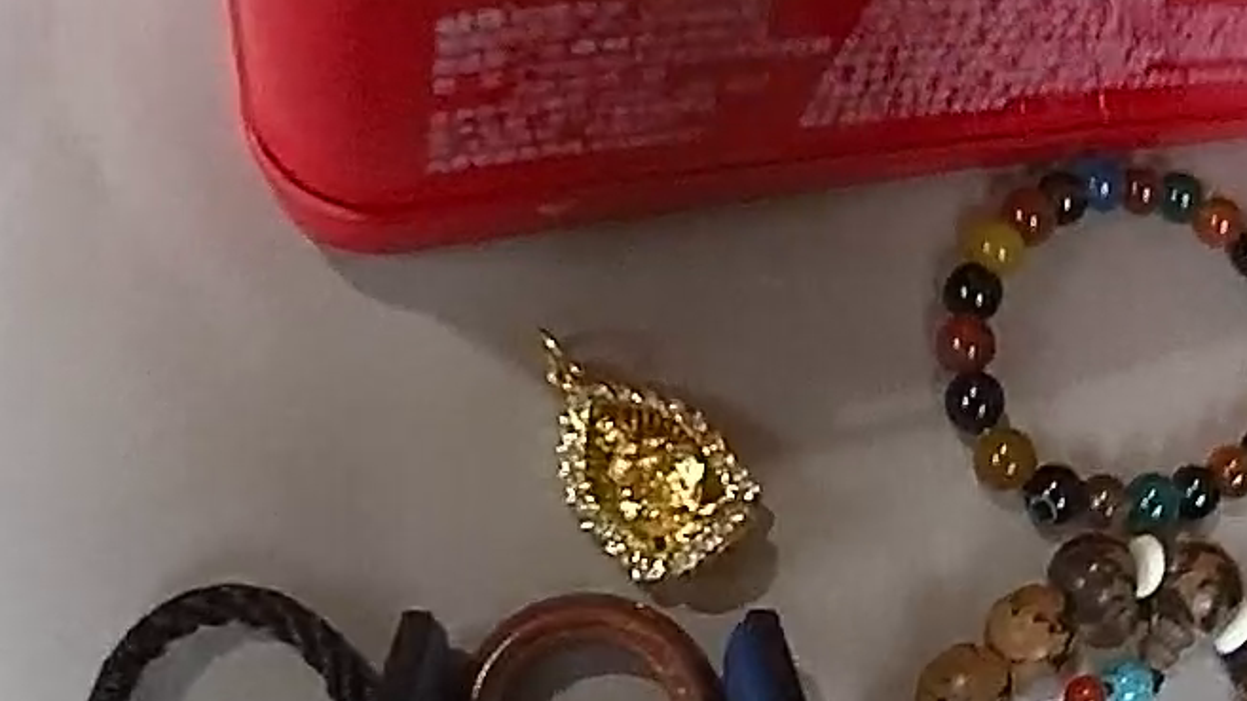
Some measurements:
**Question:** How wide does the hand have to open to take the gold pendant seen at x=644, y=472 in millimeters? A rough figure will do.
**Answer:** 17

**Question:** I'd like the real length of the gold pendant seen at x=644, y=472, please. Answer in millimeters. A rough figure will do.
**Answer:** 26

